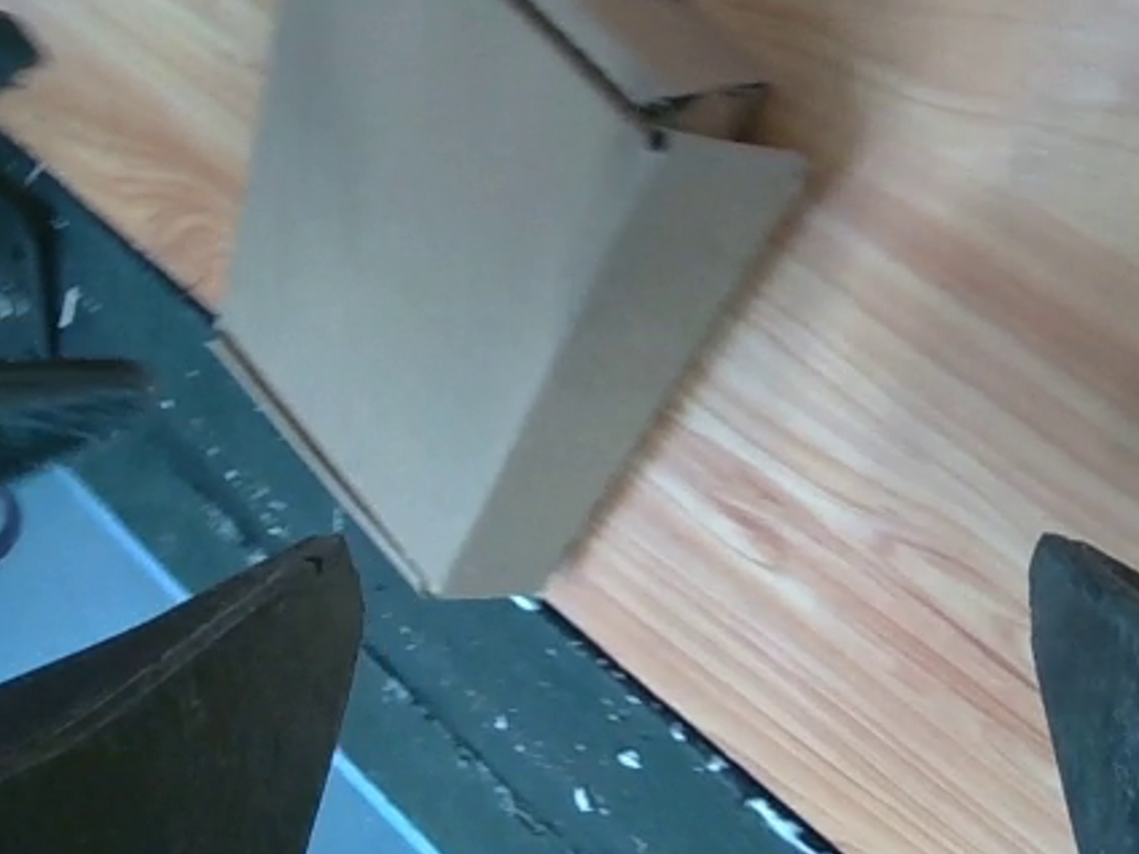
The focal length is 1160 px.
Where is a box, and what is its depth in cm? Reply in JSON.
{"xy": [517, 202], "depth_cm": 18.0}
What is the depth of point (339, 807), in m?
0.111
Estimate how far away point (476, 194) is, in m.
0.185
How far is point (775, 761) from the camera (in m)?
0.236
